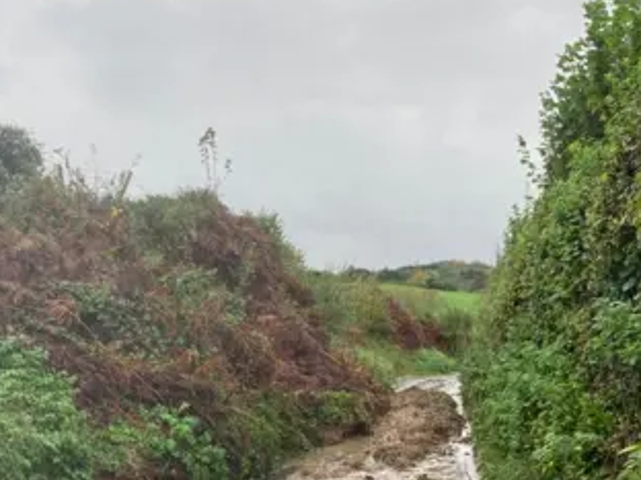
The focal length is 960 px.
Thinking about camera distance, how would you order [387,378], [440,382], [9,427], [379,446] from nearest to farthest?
[9,427]
[379,446]
[387,378]
[440,382]

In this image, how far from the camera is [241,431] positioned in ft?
51.1

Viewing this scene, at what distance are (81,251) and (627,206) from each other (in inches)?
509

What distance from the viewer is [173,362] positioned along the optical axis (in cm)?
1636

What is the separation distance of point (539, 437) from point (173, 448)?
6.32 m

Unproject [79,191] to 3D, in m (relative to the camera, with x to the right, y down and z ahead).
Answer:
(-5.30, -1.05, 20.98)

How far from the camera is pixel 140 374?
1541 centimetres

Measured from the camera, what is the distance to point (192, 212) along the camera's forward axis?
2368 cm

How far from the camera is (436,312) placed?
49.7 meters

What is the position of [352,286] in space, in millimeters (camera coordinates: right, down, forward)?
(1346, 1990, 40747)

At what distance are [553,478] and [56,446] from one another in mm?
6415

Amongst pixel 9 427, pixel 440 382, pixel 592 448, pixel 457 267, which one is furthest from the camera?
pixel 457 267

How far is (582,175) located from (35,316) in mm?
8777

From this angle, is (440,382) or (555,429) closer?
(555,429)

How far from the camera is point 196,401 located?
51.0ft

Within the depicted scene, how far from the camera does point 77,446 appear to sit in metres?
12.4

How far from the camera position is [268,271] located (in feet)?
83.1

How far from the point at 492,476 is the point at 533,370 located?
2477 mm

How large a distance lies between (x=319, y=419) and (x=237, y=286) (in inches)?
219

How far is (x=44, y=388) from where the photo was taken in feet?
44.1

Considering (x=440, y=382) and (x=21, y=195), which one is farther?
(x=440, y=382)

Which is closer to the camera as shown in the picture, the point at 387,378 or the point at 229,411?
the point at 229,411

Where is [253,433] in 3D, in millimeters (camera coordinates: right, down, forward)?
(-1120, 3254, 15828)
